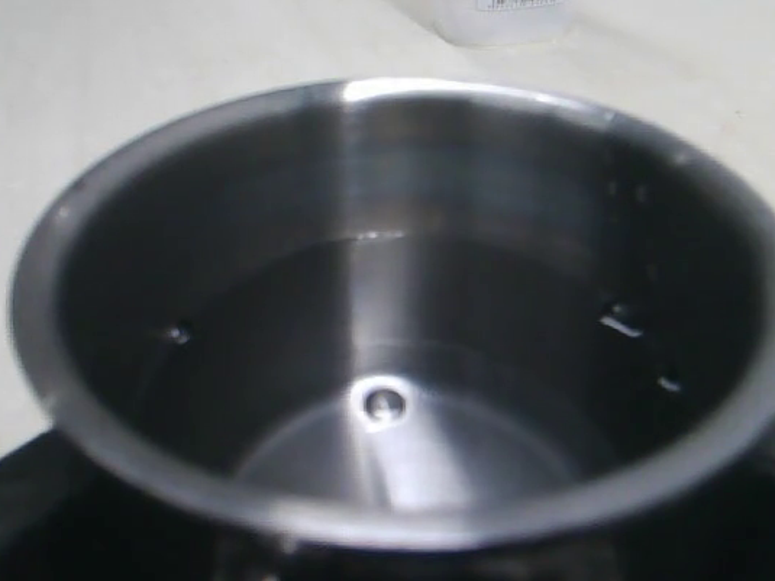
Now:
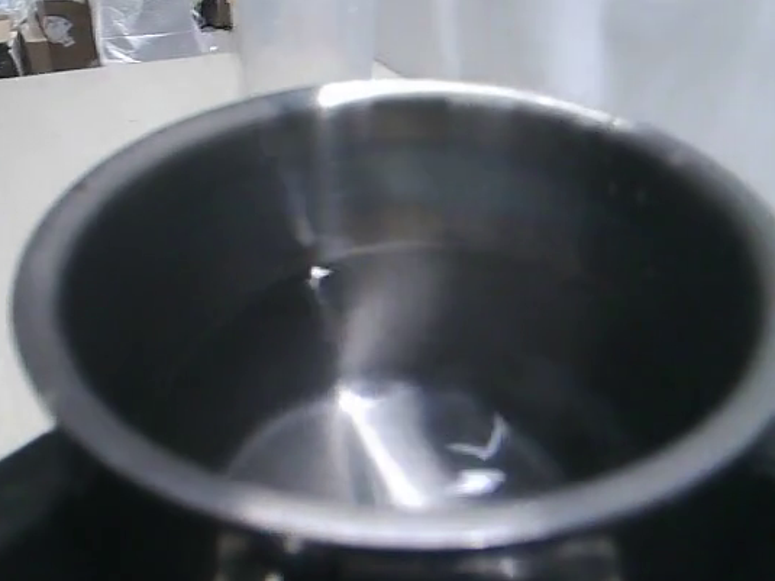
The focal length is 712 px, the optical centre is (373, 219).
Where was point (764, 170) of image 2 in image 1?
out of view
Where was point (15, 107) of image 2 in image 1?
out of view
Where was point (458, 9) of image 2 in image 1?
out of view
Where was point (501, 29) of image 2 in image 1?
out of view
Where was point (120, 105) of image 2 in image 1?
out of view
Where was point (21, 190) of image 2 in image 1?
[177, 17]
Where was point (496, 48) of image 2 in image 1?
out of view
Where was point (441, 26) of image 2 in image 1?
out of view
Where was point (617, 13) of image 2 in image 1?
out of view
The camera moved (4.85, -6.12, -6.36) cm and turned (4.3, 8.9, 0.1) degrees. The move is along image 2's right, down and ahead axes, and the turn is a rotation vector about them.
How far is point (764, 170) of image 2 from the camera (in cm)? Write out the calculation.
Same point in image 1: out of view, so can't triangulate
Depth by eye ~ 37.9 cm
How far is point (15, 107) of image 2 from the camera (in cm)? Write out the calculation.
Same point in image 1: out of view, so can't triangulate
Depth by eye ~ 53.6 cm
